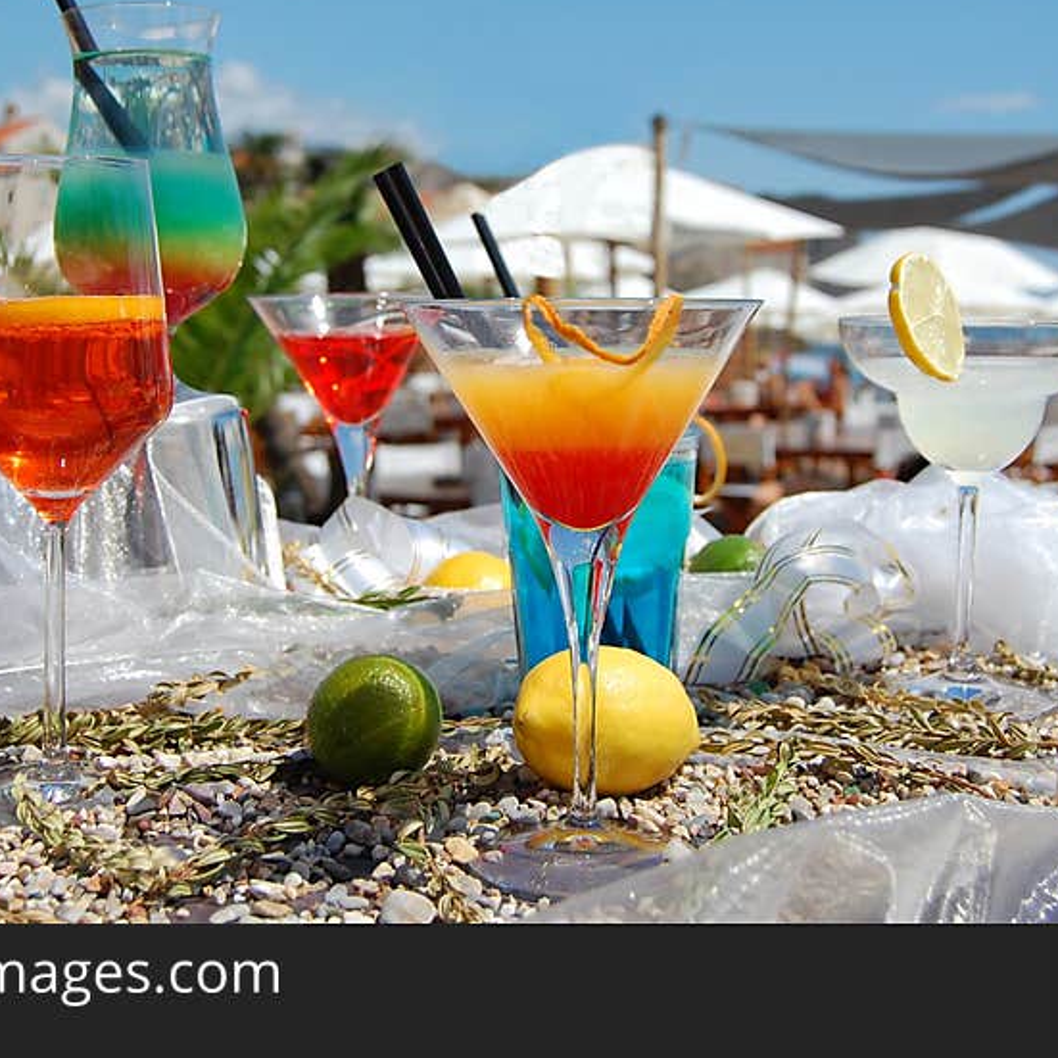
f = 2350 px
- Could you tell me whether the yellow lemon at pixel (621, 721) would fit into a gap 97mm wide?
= yes
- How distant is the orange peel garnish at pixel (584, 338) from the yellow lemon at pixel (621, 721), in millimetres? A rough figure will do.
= 143
